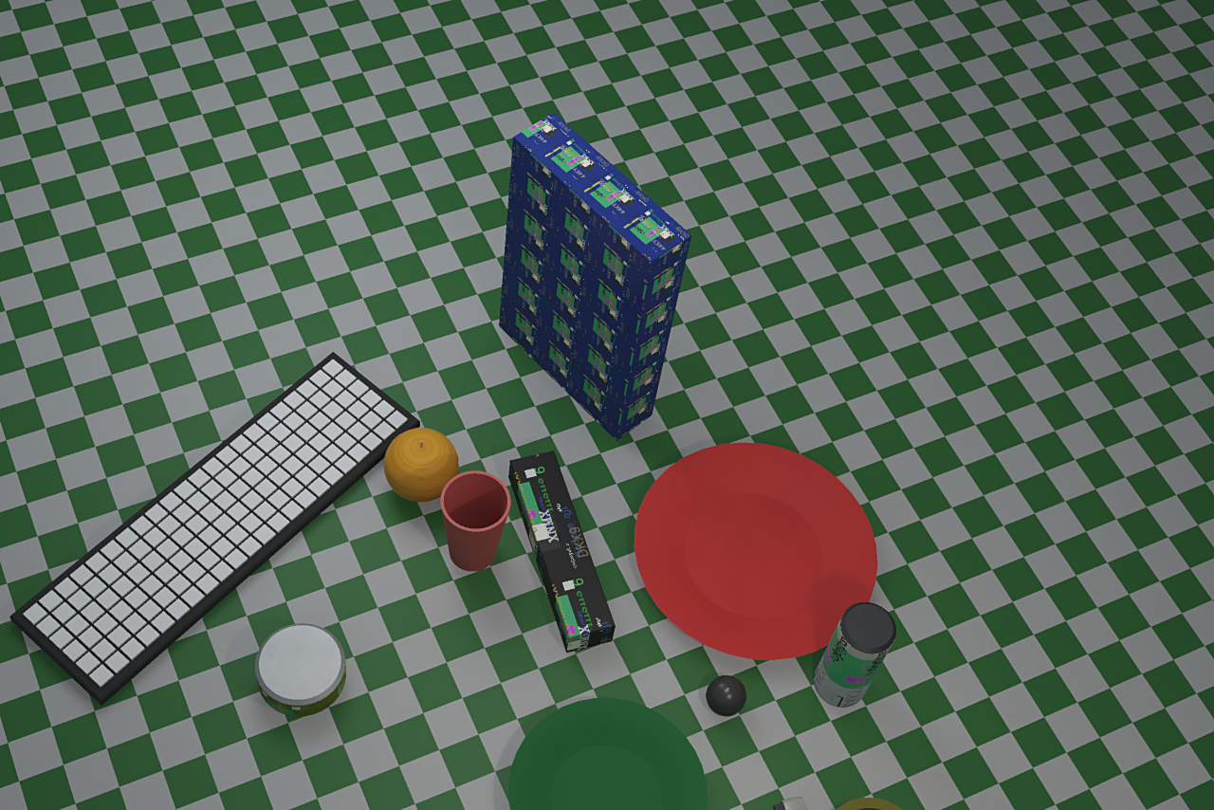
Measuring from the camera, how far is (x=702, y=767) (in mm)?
1590

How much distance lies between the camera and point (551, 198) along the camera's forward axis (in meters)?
1.627

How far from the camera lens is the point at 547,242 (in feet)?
5.516

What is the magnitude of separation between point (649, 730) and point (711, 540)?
0.754 feet

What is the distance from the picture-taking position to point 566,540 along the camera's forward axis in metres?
1.696

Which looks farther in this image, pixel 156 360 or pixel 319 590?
pixel 156 360

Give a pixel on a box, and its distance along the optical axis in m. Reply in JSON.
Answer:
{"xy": [589, 274], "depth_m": 1.652}

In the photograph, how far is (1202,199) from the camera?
82.25 inches

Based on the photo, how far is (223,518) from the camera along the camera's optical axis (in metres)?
1.693

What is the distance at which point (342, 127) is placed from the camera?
2.016m

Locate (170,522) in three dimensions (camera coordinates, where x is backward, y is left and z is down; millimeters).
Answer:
(-1685, 439, 118)

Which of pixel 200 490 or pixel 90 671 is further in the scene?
pixel 200 490

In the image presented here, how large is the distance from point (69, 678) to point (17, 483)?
0.229 metres

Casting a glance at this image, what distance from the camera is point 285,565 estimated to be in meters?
1.690

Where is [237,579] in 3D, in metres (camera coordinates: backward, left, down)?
(-1.662, 0.366, 0.172)

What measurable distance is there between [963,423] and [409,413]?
612mm

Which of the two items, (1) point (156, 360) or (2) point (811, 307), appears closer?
(1) point (156, 360)

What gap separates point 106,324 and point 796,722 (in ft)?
2.795
